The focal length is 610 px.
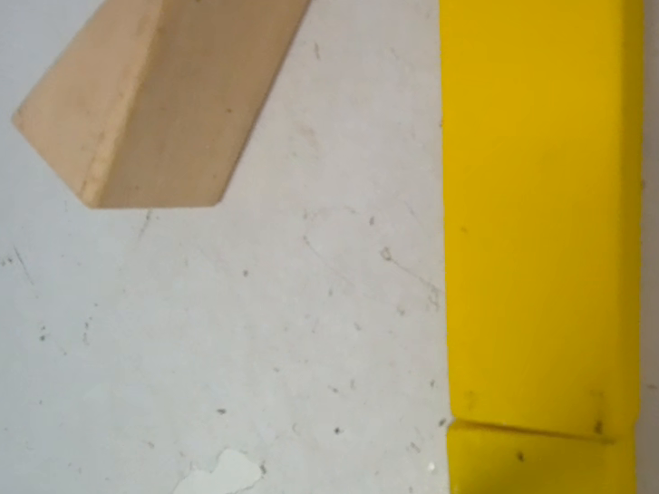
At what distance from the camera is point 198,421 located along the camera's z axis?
0.544 feet

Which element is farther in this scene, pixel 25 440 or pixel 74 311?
pixel 25 440

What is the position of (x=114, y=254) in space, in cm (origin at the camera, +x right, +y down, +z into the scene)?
(-5.2, 0.3, 18.3)

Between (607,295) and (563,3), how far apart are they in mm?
41

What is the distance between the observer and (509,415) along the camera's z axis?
9.4cm

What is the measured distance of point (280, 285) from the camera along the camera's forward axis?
5.67 inches

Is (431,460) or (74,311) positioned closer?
(431,460)

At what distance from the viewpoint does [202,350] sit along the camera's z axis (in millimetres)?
162

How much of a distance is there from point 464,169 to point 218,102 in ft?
0.187

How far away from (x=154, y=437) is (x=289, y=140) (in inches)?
3.40

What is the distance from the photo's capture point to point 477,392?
9.8 centimetres

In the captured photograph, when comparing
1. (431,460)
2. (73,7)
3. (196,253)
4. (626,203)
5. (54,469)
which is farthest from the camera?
(54,469)

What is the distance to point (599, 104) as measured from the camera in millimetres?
83

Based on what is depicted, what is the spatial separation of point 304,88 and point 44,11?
0.092 m

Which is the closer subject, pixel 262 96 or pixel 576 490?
pixel 576 490

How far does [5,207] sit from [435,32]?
14.8 cm

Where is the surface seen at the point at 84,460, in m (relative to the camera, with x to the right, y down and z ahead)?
(-0.066, 0.058, 0.199)

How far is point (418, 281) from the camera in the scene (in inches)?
4.76

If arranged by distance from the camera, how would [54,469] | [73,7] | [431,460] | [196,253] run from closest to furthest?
[431,460] < [196,253] < [73,7] < [54,469]

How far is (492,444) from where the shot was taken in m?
0.096

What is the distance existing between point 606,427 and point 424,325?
44 mm

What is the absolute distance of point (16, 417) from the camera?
0.718 ft

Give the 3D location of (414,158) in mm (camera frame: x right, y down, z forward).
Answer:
(17, -16, 120)
